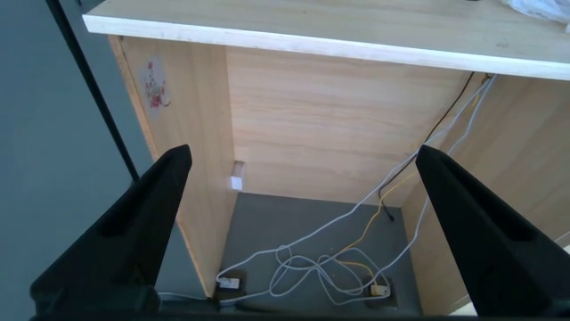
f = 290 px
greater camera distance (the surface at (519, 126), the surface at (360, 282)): surface at (360, 282)
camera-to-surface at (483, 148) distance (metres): 0.873
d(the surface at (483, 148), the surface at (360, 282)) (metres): 0.646
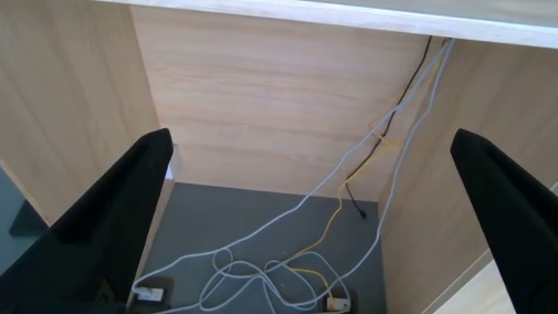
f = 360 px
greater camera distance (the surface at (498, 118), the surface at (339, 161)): surface at (339, 161)
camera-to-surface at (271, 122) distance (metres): 1.131
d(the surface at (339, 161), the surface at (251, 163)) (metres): 0.301
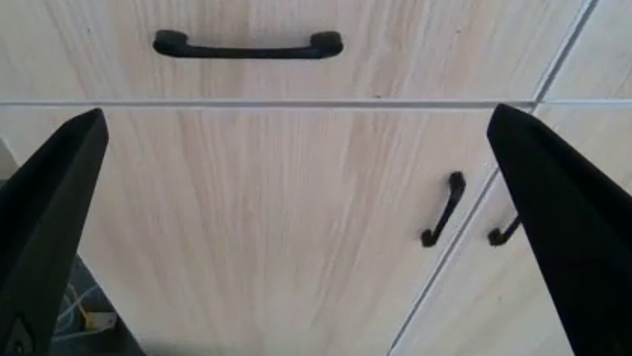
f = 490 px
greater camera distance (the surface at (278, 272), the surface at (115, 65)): surface at (278, 272)
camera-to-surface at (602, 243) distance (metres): 0.087
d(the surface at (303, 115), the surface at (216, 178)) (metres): 0.124
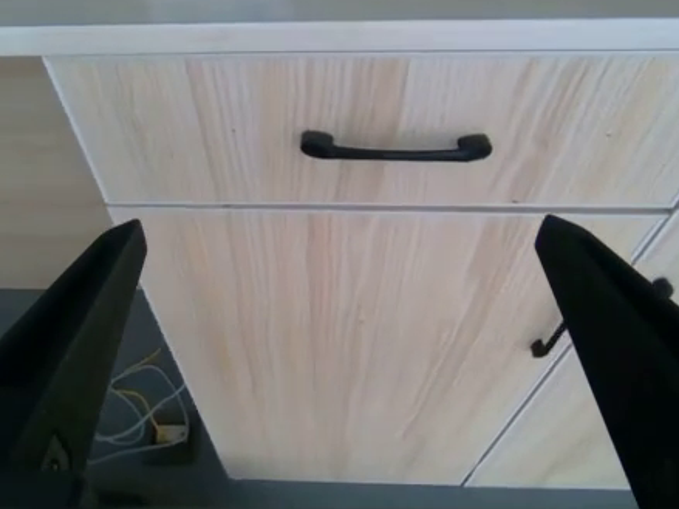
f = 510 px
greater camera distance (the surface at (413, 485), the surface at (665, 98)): surface at (413, 485)
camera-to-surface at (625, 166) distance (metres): 0.393
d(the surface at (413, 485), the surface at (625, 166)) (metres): 0.882
